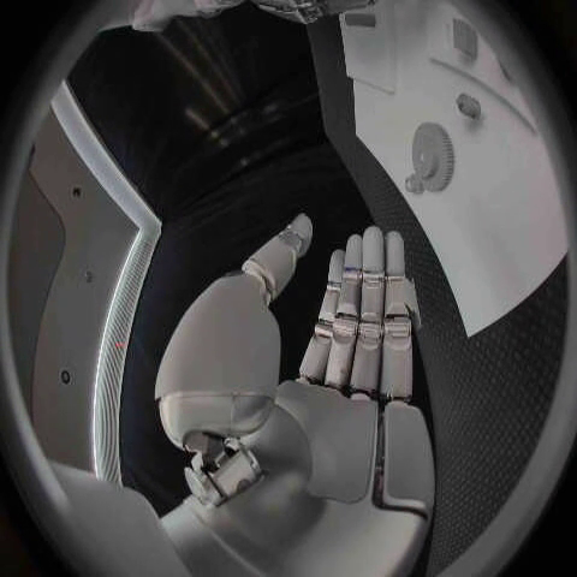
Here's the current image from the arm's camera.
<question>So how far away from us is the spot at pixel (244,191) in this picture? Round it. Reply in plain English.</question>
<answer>The camera is separated from the spot at pixel (244,191) by 101 centimeters.</answer>
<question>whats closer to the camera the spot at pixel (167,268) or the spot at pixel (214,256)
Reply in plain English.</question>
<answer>Of the spot at pixel (167,268) and the spot at pixel (214,256), the camera is closer to the spot at pixel (214,256).</answer>
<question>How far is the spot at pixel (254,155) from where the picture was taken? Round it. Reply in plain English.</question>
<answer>From where the picture was taken, the spot at pixel (254,155) is about 101 centimeters away.</answer>
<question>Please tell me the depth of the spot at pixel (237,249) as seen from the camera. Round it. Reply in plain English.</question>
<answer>The camera's distance to the spot at pixel (237,249) comes out to 85 centimeters.</answer>
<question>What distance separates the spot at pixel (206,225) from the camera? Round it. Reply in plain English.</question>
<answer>In this image, the depth of the spot at pixel (206,225) is roughly 103 centimeters.</answer>
